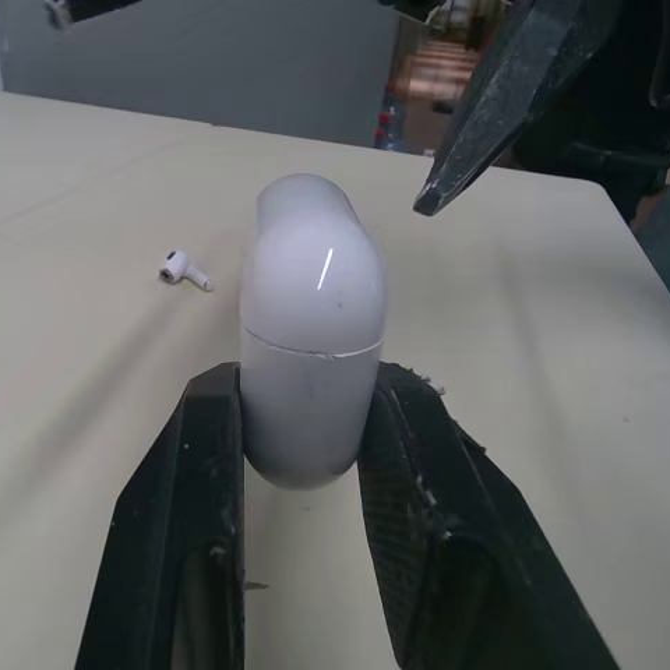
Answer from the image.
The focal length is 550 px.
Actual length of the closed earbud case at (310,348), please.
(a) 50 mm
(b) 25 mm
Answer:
(a)
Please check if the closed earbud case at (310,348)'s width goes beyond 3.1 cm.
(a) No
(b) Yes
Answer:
(a)
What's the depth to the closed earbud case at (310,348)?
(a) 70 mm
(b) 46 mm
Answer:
(a)
